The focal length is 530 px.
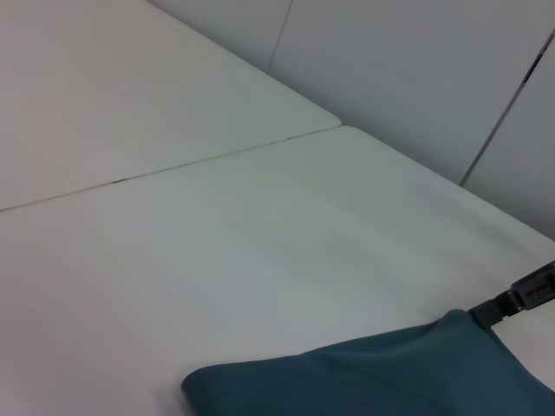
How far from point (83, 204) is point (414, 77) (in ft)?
1.841

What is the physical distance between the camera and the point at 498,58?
73.6 centimetres

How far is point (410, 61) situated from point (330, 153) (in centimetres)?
21.6

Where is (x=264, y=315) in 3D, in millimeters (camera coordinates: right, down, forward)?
(-6, 78, 396)

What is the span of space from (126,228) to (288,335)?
0.514ft

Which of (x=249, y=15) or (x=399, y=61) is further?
(x=249, y=15)

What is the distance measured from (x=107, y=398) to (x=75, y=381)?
0.020 meters

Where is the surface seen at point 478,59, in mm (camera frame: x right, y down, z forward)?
(291, -215, 750)

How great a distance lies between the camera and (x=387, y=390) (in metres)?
0.370

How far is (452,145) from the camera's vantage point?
2.629 feet

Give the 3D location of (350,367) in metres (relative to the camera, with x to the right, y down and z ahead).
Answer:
(0.057, 0.111, 0.378)

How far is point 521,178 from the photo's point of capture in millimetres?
759

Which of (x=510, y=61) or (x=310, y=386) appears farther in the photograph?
(x=510, y=61)

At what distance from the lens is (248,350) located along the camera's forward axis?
0.362 m

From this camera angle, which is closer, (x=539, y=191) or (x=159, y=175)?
(x=159, y=175)

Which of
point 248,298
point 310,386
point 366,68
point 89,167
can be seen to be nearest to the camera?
point 310,386

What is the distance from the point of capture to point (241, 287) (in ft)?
1.363

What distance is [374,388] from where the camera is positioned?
1.209ft

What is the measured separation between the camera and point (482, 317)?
46.3 centimetres

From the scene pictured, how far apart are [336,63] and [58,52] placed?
16.77 inches

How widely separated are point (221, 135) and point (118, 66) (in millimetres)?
191

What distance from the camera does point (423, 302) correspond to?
486 millimetres

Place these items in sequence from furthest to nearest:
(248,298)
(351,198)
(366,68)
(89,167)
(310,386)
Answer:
(366,68), (351,198), (89,167), (248,298), (310,386)
